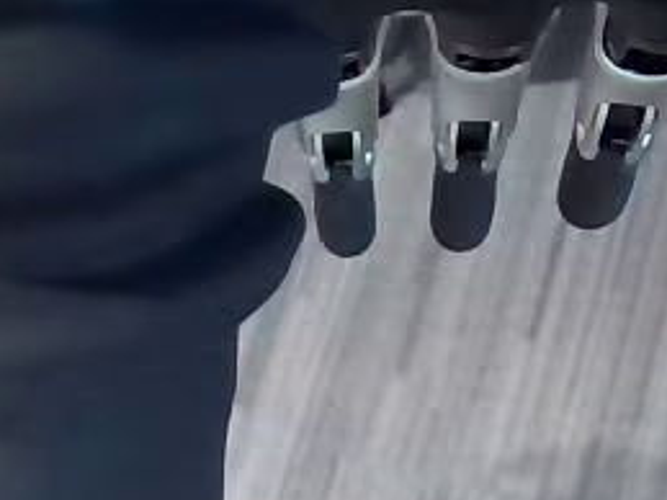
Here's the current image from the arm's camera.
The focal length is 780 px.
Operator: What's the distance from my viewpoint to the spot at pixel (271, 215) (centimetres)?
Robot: Approximately 6.4cm
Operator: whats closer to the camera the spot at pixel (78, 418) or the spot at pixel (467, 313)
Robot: The spot at pixel (78, 418)
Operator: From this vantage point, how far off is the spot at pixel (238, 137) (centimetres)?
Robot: Approximately 5.6cm
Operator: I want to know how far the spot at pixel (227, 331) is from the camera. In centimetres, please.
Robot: Approximately 6.4cm
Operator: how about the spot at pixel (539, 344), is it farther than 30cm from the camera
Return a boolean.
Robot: True
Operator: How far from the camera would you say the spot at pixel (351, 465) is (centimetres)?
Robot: Approximately 65.3cm
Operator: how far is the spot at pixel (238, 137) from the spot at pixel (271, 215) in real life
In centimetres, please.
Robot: Approximately 0.9cm
